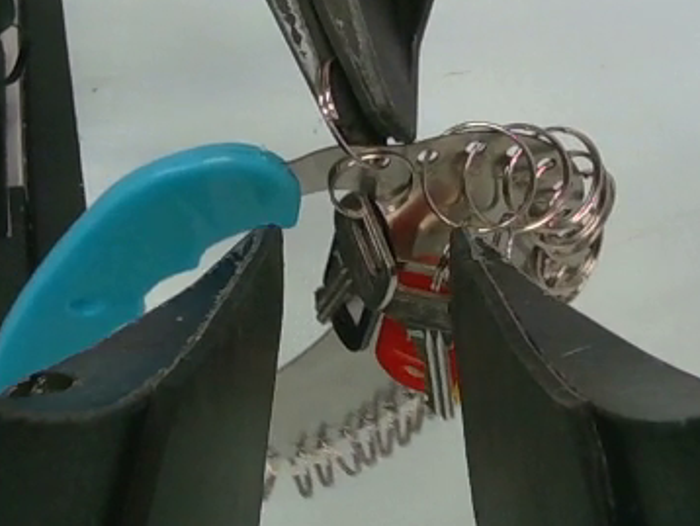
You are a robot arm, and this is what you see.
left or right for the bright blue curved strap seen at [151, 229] Left
